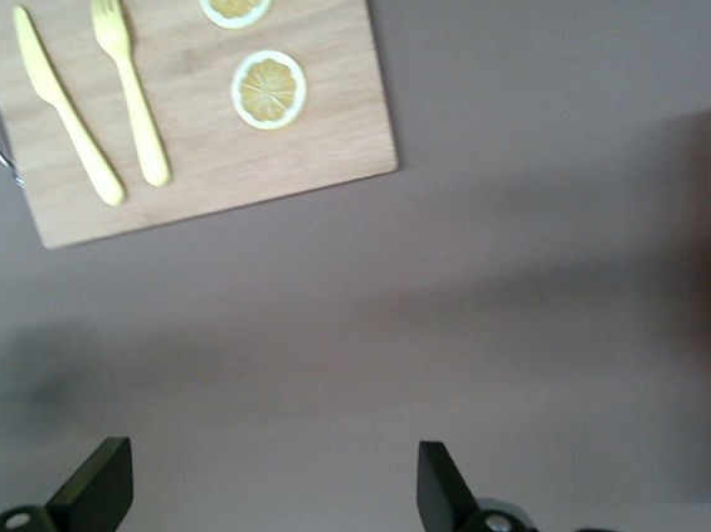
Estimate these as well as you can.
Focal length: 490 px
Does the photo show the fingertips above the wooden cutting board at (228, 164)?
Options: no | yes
no
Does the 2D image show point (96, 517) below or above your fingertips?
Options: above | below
below
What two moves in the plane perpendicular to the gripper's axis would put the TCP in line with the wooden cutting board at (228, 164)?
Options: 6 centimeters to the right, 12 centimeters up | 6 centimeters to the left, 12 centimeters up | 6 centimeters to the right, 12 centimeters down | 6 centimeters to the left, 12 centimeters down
6 centimeters to the left, 12 centimeters up
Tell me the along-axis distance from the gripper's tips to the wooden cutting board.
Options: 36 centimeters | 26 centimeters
26 centimeters
